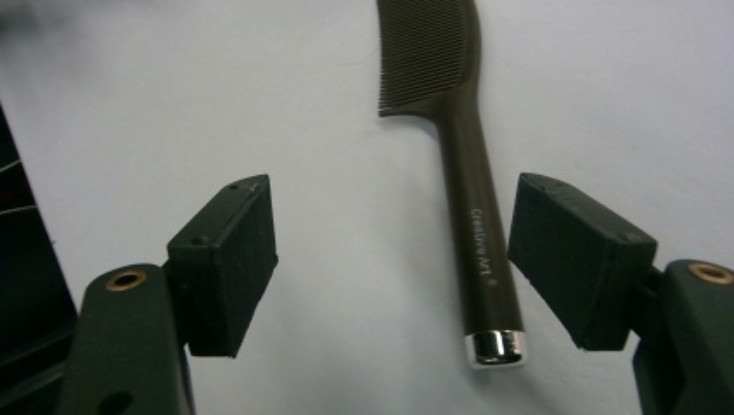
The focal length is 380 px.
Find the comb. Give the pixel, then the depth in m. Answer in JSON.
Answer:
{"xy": [459, 156], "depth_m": 0.149}

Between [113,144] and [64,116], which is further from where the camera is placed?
[64,116]

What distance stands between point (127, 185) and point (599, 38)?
252 millimetres

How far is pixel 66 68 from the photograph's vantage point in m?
0.273

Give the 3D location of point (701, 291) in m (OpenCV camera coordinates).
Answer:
(0.055, 0.014, 0.062)

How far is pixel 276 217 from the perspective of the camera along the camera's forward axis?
174 millimetres

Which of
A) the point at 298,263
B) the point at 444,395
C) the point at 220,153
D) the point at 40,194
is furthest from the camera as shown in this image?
the point at 40,194

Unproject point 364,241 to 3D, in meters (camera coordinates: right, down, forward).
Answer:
(-0.001, 0.014, 0.159)

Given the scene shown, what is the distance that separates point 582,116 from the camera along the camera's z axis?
159 mm

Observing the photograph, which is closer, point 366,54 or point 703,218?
point 703,218

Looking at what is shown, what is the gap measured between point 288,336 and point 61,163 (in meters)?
0.192

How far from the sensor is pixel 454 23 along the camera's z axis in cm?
19.1

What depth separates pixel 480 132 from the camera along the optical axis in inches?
6.13

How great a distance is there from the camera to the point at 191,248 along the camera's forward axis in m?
0.067

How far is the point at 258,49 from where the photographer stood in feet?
0.748

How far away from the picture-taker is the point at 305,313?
15.1 centimetres

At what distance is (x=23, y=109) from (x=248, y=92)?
0.597ft

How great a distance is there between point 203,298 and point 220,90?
18.2cm
